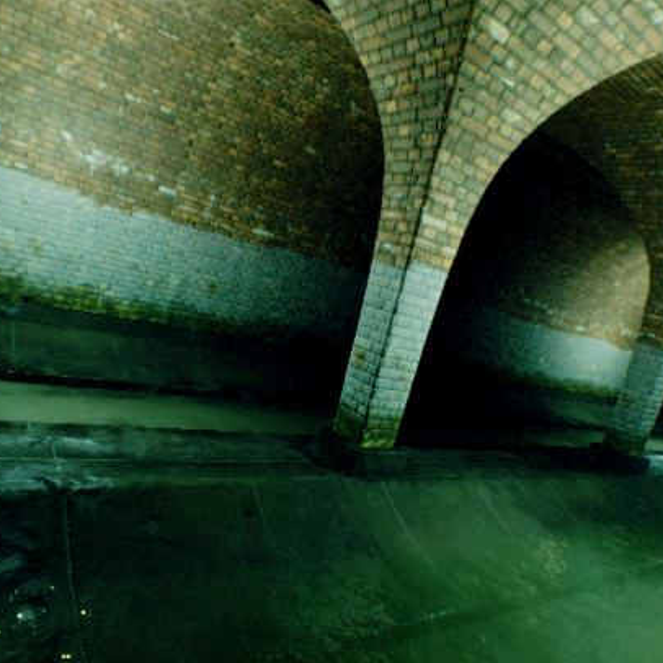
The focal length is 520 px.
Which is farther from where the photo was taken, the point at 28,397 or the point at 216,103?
the point at 216,103

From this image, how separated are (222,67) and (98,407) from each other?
15.4 ft

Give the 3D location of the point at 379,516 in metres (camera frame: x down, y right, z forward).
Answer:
(1.53, 0.40, 4.12)

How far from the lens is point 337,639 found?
278cm

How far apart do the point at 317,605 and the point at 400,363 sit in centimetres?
217

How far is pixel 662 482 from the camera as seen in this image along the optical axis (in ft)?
24.6

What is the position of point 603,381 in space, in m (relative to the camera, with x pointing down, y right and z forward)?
(1.63, 8.51, 16.08)

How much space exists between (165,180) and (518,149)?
17.8 feet

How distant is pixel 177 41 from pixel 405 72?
401cm

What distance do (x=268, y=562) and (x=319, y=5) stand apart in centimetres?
559

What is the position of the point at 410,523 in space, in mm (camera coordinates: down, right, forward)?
(1624, 668, 4217)

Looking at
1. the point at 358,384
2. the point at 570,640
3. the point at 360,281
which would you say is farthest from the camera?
the point at 360,281

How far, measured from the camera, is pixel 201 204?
27.4 feet

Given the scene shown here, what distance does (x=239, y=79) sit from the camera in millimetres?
7549

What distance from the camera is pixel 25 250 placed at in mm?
7253

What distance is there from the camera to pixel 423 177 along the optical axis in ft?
13.9

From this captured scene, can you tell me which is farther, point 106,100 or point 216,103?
point 216,103

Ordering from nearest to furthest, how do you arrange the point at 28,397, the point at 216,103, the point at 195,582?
the point at 195,582
the point at 28,397
the point at 216,103

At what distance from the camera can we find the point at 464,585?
145 inches

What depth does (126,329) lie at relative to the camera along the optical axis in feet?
26.4

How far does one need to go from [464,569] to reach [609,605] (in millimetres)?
1449

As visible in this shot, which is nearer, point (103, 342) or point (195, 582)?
point (195, 582)

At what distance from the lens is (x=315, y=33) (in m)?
6.56
